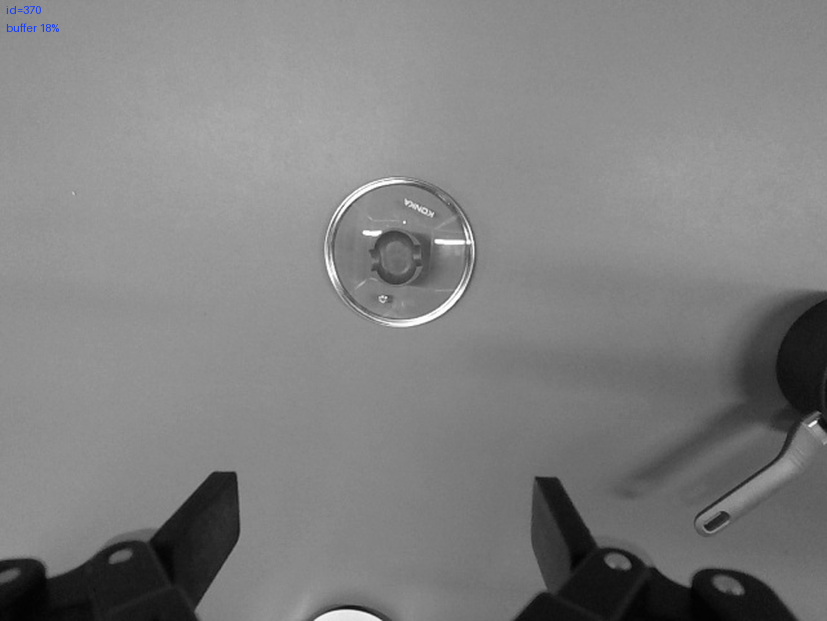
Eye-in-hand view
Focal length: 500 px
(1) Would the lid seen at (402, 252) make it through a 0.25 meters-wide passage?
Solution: yes
